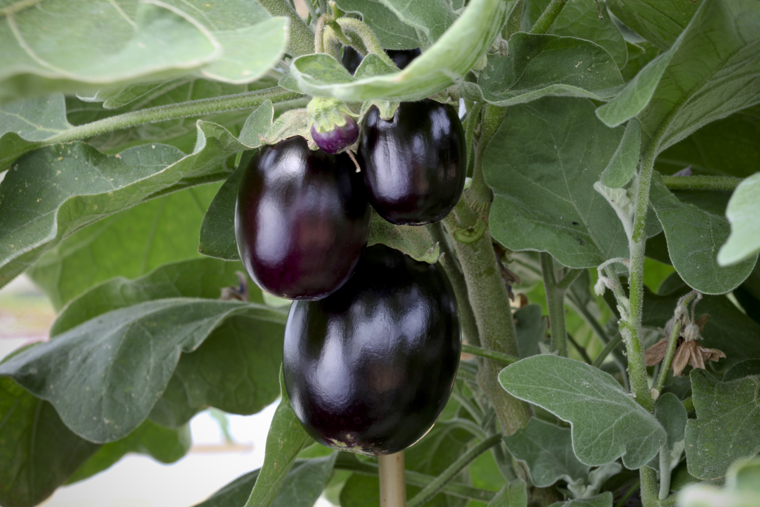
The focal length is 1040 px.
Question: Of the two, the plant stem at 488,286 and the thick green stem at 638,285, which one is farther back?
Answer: plant stem

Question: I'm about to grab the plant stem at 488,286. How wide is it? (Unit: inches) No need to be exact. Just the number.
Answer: 1

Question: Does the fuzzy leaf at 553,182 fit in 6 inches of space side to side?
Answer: Yes.

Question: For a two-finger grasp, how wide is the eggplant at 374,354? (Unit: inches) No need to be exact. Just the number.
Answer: 4

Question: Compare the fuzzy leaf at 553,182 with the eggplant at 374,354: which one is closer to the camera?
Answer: eggplant

